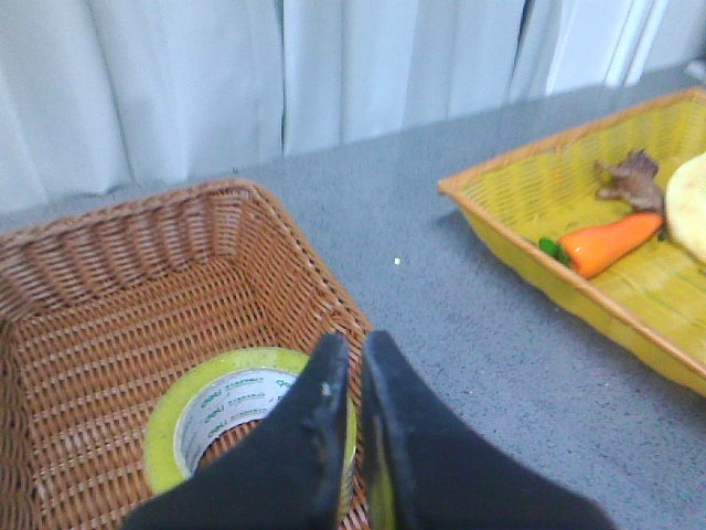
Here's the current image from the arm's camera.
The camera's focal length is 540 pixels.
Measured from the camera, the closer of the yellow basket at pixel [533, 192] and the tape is the tape.
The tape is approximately 43 mm in width.
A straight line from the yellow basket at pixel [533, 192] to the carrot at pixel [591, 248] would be 98 mm long.
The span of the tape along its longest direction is 92 mm.
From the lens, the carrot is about 452 mm away.
